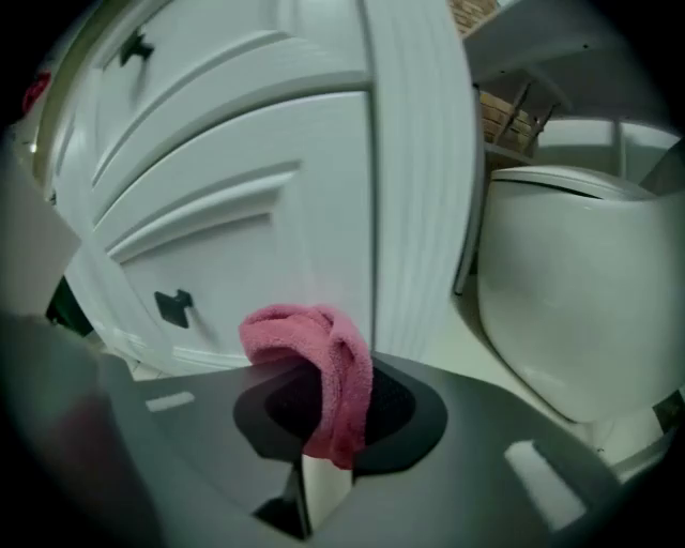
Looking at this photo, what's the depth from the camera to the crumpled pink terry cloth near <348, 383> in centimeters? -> 8.0
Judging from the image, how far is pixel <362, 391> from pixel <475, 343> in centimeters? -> 56.3
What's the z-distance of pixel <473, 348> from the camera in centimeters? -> 40.3
